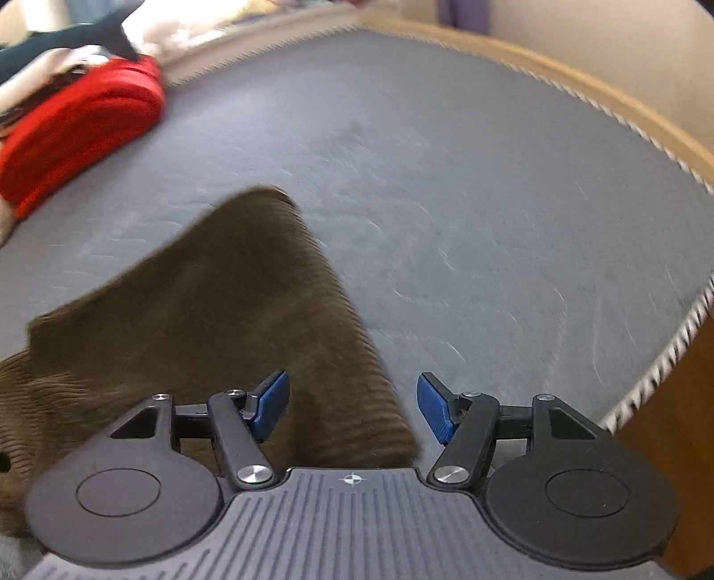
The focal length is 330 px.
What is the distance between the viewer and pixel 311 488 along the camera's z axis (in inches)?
2.15

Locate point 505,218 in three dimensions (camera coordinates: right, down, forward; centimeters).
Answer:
(14.9, -7.9, 29.3)

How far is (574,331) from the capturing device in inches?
8.68

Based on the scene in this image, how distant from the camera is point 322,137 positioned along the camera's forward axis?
0.45m

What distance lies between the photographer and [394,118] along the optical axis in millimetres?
457

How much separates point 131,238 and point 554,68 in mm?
839

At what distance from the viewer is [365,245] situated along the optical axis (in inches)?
12.01

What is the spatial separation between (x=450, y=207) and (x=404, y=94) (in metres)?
0.34

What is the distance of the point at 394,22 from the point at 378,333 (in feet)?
4.07

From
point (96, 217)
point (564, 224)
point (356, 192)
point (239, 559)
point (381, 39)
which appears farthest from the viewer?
point (381, 39)

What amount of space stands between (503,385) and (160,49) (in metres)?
1.50

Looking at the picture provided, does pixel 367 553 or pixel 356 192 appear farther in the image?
pixel 356 192

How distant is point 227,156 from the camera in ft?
1.54

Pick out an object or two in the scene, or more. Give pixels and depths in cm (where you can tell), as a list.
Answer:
- pants [201,322]
- mattress [490,223]: 29.3 cm
- red folded blanket [80,134]

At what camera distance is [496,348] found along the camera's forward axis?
0.743 ft

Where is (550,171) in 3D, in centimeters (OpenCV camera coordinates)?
(23.8, -15.2, 32.6)

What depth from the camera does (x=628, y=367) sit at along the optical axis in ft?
0.62

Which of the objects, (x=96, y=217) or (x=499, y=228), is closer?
(x=499, y=228)
